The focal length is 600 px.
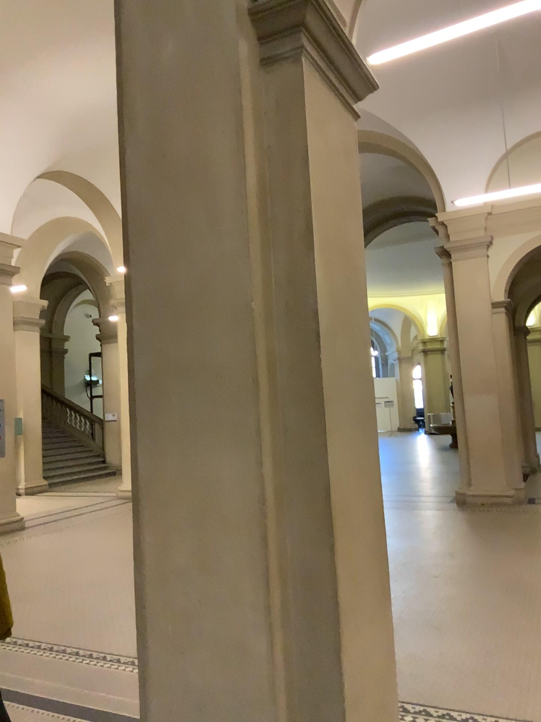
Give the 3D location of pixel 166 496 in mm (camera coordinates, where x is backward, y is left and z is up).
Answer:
(-2232, 385, -534)

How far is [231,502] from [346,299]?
97cm

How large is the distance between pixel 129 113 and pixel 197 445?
135 cm

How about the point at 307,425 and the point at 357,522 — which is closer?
the point at 307,425

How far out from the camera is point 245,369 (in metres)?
2.13

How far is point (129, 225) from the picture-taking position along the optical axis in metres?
2.36

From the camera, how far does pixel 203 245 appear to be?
2219 mm

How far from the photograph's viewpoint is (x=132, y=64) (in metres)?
2.42

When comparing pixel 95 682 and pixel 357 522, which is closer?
pixel 357 522

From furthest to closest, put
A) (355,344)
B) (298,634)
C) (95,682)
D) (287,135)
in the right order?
(95,682)
(355,344)
(287,135)
(298,634)

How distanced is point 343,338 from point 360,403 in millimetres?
295

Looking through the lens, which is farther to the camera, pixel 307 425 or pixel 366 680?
pixel 366 680

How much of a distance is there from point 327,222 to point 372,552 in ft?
4.44

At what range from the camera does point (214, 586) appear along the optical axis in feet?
6.95

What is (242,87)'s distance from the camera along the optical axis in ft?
7.19

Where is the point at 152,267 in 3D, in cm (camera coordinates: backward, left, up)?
(-233, 46, 33)

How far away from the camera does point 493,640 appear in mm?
3998

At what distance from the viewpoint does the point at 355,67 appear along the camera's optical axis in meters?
2.53

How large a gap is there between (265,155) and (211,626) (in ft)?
5.74

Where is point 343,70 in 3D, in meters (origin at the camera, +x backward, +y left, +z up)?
(-2.49, -0.31, 1.17)

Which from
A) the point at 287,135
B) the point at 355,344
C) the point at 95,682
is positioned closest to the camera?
the point at 287,135

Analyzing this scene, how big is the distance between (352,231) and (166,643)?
178cm

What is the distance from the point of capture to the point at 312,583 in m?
2.14
